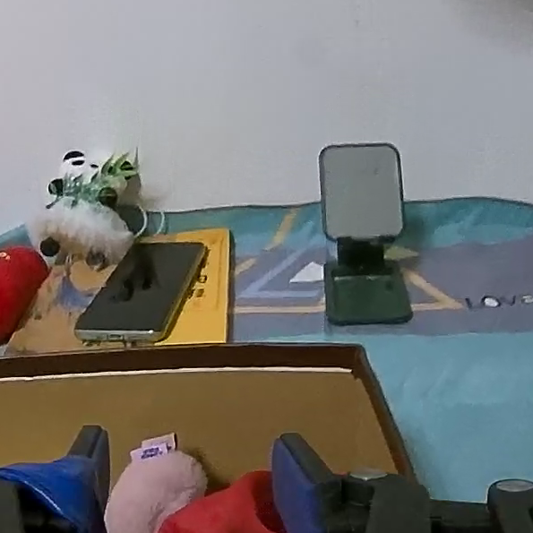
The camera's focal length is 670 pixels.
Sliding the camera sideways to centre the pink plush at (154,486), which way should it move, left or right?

Left

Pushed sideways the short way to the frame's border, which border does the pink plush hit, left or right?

Left

